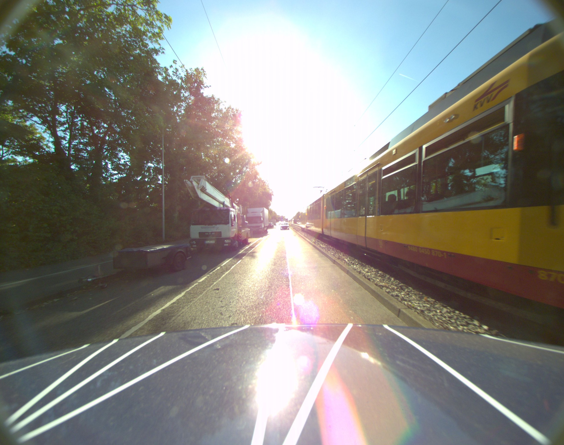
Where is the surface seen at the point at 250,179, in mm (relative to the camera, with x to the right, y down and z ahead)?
(-6427, -8692, 40309)

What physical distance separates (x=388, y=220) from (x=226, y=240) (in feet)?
25.5

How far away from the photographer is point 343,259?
7.99 meters

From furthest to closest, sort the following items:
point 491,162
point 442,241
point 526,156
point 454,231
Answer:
point 491,162
point 442,241
point 454,231
point 526,156

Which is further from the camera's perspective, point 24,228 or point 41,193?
point 41,193

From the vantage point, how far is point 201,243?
33.0 ft

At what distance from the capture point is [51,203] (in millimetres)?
7698

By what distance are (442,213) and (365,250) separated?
3321 millimetres

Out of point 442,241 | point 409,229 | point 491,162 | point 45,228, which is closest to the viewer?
point 442,241

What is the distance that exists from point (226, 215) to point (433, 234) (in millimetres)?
9855

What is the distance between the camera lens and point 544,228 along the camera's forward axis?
2.03 metres

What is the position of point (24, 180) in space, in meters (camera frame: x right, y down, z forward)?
(-9.51, -1.55, 7.46)

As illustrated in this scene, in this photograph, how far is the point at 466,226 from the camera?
288cm

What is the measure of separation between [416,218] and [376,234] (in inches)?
68.8

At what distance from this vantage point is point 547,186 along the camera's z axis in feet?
6.61

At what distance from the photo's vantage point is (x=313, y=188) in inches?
909

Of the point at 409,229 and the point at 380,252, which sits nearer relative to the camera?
the point at 409,229

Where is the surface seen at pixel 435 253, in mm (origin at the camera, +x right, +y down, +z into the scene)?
(2663, 540, 3439)

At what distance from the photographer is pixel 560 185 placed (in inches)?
75.7

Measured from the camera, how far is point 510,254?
7.58ft

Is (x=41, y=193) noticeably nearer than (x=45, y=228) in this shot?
Yes

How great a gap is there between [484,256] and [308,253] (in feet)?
25.0

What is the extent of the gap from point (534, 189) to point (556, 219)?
36 centimetres
